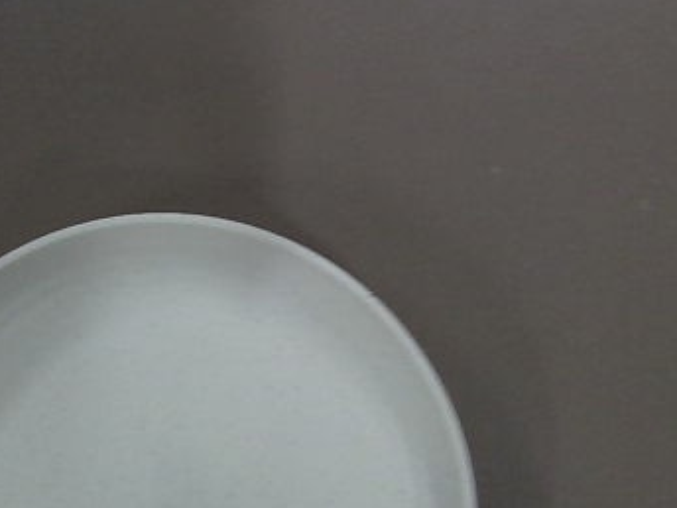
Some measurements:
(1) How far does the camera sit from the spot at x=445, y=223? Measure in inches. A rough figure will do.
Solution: It's about 12in away.
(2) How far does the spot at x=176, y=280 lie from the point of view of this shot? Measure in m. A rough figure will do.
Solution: Estimated at 0.30m.
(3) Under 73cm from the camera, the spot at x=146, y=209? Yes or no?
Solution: Yes.
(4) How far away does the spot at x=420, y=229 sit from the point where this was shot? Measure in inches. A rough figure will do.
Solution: Looks like 12in.
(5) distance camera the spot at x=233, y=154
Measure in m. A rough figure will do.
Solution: Estimated at 0.31m.
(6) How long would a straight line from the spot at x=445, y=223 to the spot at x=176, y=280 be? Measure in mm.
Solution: About 94mm, straight-line.
